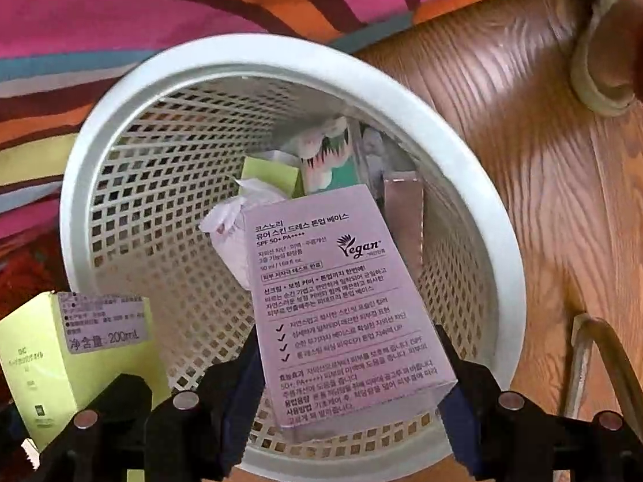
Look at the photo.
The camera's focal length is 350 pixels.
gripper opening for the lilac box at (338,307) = 48mm
